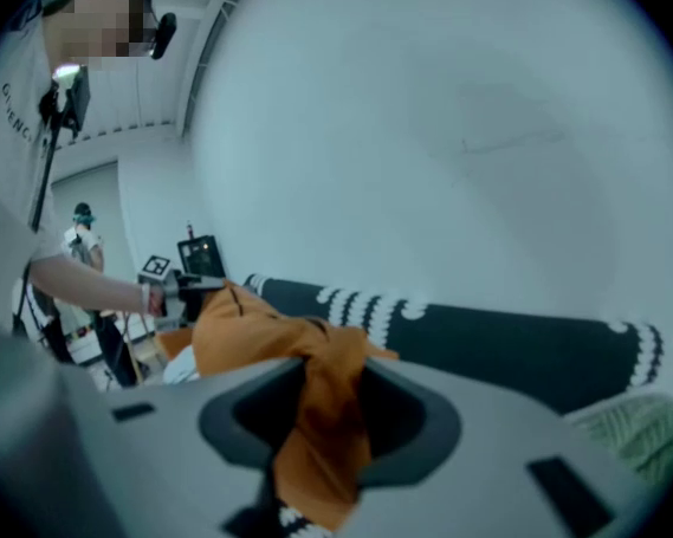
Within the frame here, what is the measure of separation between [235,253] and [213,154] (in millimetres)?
855

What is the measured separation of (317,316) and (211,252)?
66.27 inches

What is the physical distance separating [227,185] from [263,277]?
0.71 meters

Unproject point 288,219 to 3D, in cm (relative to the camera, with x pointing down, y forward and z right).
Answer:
(-18.9, 65.0, -18.3)

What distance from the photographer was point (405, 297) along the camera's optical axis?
407 mm

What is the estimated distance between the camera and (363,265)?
0.47 m

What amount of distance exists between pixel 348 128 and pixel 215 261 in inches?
73.49

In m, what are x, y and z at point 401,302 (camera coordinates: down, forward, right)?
(0.075, 0.391, 0.148)

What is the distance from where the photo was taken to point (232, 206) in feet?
3.44

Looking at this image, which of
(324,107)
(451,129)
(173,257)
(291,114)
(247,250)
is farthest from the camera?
(173,257)

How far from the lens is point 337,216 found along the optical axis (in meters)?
0.48

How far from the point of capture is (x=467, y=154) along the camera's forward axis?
9.37 inches

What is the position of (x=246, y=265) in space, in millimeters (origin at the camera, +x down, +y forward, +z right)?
(-26, 1151, -622)

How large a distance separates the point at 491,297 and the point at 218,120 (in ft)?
5.71

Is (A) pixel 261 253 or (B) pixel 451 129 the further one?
(A) pixel 261 253

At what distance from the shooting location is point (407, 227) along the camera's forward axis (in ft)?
1.18

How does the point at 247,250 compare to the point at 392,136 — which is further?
the point at 247,250

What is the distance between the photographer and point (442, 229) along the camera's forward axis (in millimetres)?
311

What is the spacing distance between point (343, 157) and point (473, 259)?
373 mm

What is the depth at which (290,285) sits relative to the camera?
2.261 feet

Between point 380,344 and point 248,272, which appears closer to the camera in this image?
point 380,344

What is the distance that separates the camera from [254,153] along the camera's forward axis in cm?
69.0

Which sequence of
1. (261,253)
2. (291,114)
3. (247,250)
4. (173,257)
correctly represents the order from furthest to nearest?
1. (173,257)
2. (247,250)
3. (261,253)
4. (291,114)
